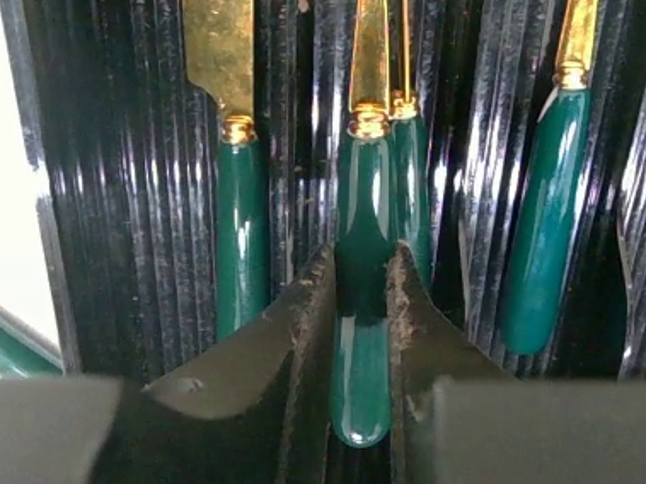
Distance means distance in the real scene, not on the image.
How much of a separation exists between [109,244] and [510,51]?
0.111m

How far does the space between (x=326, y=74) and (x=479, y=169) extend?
47 millimetres

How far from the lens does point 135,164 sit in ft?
0.542

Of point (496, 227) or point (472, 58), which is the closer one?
point (472, 58)

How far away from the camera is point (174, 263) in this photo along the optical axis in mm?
180

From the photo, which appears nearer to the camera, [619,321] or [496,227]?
[496,227]

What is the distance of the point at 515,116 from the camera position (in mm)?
162

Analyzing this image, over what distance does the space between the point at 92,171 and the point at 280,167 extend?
0.044 m

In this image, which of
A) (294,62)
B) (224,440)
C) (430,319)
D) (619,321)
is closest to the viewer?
(224,440)

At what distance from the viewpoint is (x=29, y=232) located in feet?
0.587

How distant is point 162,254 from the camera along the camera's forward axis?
17.9 centimetres

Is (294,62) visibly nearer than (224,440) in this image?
No

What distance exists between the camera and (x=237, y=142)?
156 mm

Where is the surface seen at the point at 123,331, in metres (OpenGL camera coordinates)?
(-0.054, -0.024, -0.190)

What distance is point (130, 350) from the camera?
194 mm

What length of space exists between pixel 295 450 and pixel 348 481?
0.426 ft

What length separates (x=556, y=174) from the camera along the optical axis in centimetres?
15.9

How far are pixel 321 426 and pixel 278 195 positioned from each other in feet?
0.271

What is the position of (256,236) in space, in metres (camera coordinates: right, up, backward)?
(-0.016, 0.002, -0.167)

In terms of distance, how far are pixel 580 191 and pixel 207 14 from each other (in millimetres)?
106

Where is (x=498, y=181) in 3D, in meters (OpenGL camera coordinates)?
(0.046, 0.016, -0.171)

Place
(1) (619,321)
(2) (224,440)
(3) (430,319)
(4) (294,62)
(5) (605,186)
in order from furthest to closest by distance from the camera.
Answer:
(1) (619,321) → (5) (605,186) → (4) (294,62) → (3) (430,319) → (2) (224,440)

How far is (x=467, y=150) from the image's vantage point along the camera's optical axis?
166mm
